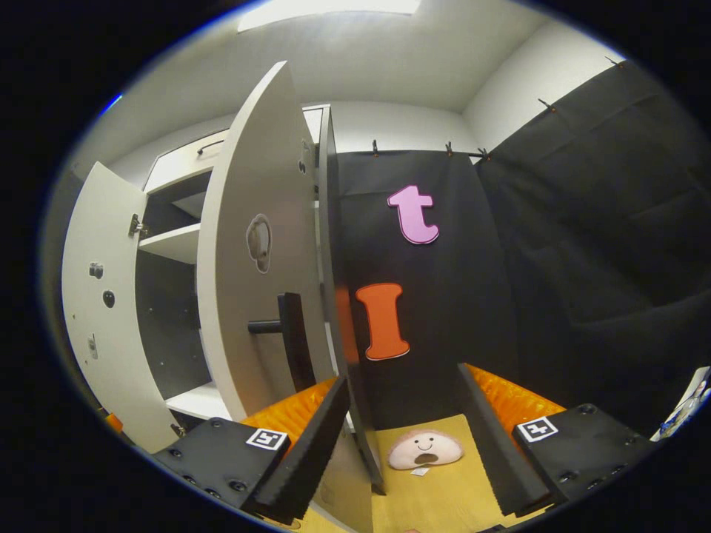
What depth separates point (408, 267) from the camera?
87.6 centimetres

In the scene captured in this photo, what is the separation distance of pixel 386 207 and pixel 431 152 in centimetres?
46.0

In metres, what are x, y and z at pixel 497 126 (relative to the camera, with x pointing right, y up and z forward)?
(0.992, 1.208, 1.234)

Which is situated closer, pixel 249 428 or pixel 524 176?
pixel 249 428

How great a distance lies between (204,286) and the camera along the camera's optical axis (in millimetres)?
110

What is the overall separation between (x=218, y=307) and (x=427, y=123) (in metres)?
2.066

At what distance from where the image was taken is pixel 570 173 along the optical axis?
526 mm

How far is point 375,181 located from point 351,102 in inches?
52.08

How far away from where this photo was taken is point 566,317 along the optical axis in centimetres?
60.6

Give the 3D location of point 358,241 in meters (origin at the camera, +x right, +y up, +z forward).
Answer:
(0.009, 0.107, 0.894)

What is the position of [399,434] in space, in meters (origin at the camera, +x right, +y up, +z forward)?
(0.140, -0.751, 0.697)

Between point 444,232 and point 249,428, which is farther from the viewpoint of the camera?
point 444,232

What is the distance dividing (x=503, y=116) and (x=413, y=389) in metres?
2.027

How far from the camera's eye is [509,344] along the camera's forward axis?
814 millimetres

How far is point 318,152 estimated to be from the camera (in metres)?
0.416

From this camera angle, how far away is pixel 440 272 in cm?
87.4

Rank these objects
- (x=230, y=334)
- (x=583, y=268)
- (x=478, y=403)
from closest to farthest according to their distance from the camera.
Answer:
(x=478, y=403) → (x=230, y=334) → (x=583, y=268)

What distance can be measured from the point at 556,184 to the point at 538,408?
96.5cm

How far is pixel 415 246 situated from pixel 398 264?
0.109 meters

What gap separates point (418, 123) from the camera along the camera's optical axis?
5.041ft

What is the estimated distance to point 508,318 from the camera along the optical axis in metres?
0.836

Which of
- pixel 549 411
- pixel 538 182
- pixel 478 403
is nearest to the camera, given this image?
pixel 549 411

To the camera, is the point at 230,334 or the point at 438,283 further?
the point at 438,283
